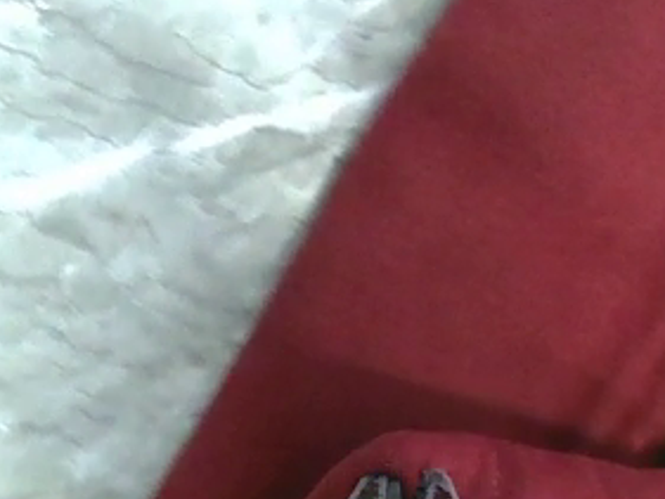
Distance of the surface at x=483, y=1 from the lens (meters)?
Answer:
Around 0.176 m.
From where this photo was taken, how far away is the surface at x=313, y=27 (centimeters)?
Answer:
Depth: 16.9 cm.
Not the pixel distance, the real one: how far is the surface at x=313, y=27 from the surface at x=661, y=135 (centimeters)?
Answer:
Just about 7.8 cm.
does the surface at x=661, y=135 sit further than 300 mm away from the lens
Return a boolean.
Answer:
false
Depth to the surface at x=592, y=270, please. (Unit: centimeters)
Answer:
Approximately 20.3 cm.
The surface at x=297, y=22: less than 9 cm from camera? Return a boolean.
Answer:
false
